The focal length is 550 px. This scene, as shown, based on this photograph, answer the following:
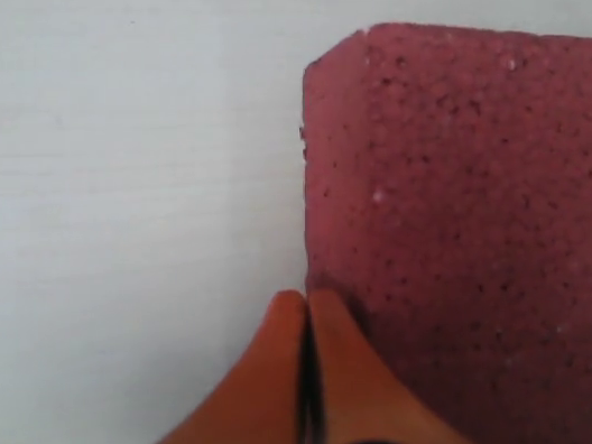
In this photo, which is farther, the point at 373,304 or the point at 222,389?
the point at 373,304

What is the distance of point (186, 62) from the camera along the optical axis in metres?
0.146

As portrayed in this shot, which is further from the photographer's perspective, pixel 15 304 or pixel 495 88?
pixel 15 304

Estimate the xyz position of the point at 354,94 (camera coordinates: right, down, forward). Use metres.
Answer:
(0.013, -0.027, 0.117)

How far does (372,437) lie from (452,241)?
2.24 inches

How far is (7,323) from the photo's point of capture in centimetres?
13.8

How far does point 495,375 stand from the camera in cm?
11.8

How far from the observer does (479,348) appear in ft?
0.384

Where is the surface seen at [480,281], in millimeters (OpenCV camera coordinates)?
(39, 12, 117)

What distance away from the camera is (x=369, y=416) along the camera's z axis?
0.073 metres

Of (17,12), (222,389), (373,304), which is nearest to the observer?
(222,389)

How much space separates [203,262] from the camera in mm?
150

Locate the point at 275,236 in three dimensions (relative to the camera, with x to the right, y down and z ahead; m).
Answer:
(-0.006, 0.004, 0.155)

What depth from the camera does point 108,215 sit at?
0.468 ft

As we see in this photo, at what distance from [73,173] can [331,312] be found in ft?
0.254

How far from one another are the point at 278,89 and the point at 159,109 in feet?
0.109

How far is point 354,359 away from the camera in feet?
0.289

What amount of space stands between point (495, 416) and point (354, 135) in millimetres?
66

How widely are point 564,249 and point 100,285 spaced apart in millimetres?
111

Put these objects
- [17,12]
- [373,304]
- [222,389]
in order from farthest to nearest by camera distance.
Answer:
[17,12]
[373,304]
[222,389]

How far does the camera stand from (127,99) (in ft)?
0.467

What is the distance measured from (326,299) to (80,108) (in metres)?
0.080

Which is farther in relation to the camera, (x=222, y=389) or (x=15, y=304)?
(x=15, y=304)
